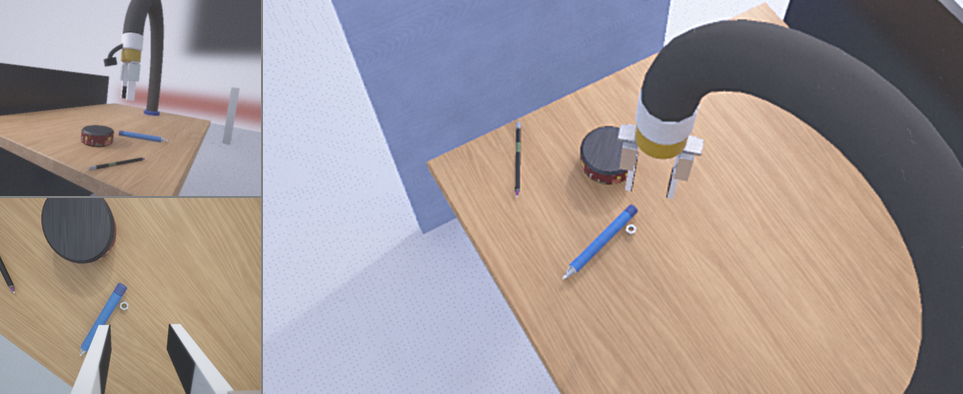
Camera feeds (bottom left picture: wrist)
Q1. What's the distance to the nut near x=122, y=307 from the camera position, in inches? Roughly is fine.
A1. Estimated at 8in.

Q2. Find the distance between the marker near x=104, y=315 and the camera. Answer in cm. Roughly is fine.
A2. 21cm from the camera.

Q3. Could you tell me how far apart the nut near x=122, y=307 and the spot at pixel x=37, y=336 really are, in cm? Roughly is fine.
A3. 16cm or so.

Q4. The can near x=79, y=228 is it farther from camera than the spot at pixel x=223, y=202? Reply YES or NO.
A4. NO

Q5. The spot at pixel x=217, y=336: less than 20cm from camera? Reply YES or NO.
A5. NO

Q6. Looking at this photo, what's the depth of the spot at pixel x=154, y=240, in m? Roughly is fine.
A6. It's 0.19m away.

